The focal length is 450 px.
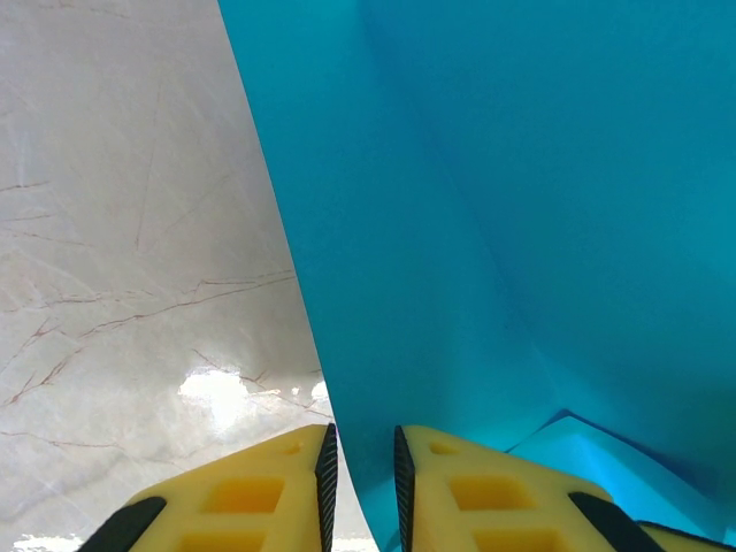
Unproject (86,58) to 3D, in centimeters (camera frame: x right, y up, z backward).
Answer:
(-5.4, 4.3, -8.8)

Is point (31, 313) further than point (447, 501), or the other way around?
point (31, 313)

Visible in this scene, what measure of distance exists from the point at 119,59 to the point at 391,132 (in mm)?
56

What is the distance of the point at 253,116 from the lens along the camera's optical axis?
0.306 feet

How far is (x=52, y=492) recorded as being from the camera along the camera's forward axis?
0.373ft

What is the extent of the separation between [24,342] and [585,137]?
4.86 inches

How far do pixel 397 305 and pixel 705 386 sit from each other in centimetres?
5.9

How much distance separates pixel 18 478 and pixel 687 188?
155 millimetres

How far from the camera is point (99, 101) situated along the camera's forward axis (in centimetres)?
9.0

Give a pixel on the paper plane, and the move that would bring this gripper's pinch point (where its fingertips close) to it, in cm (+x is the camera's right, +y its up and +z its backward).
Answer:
(518, 207), offset (3.1, 4.9, 0.2)

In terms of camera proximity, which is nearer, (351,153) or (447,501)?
(447,501)

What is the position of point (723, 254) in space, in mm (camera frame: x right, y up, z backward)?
(53, 3, -65)

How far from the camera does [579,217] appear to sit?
8.2 centimetres

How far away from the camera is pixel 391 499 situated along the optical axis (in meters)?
0.101

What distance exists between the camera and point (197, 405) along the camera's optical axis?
4.36 inches

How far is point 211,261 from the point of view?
101mm

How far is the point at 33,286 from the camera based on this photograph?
9.9cm
